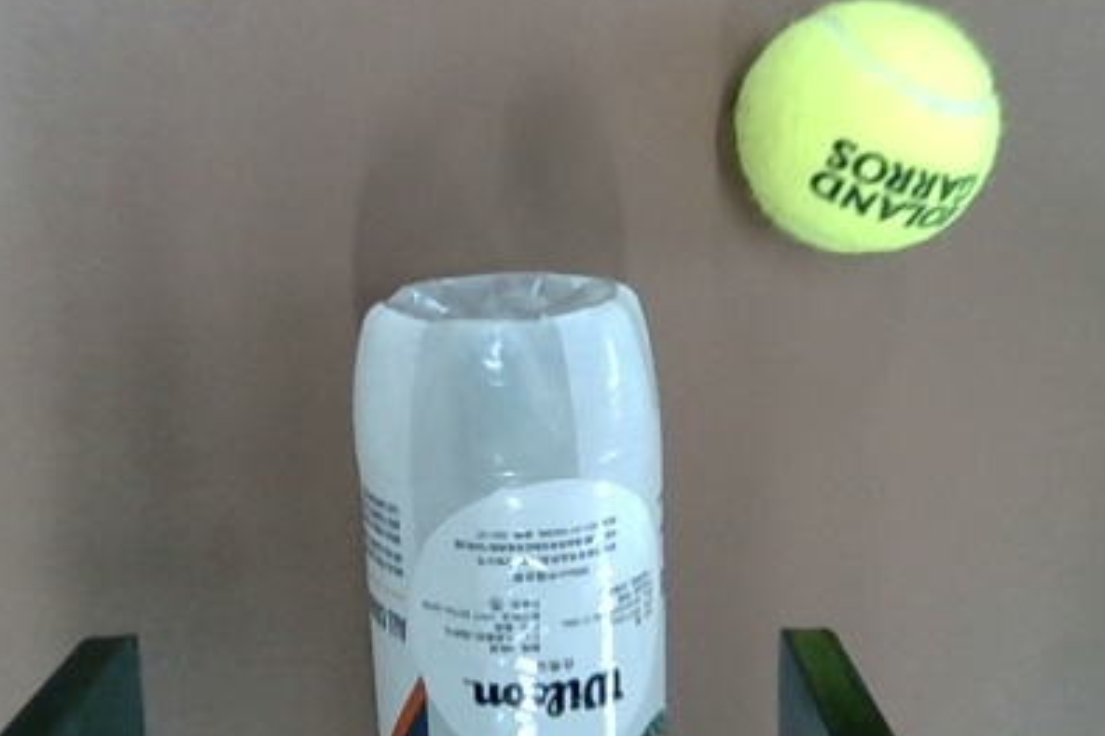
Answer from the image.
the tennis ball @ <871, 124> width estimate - 67 mm
